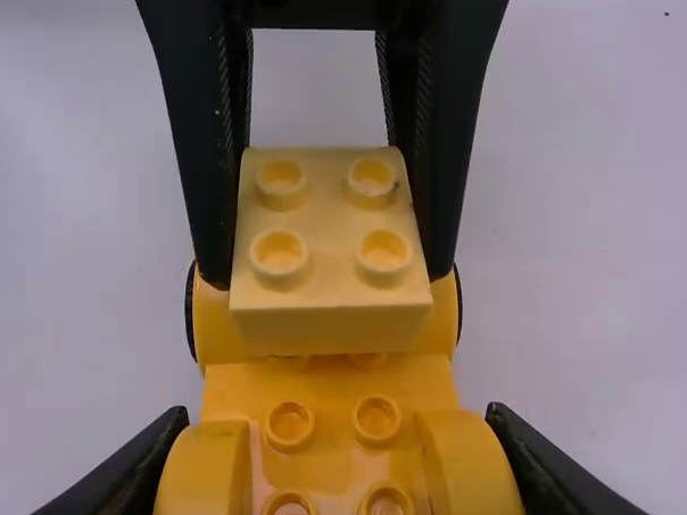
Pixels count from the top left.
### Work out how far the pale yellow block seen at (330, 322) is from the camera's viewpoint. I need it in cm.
About 7.4cm

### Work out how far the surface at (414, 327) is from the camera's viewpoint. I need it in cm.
About 7.7cm

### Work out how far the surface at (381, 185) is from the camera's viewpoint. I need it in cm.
About 8.3cm

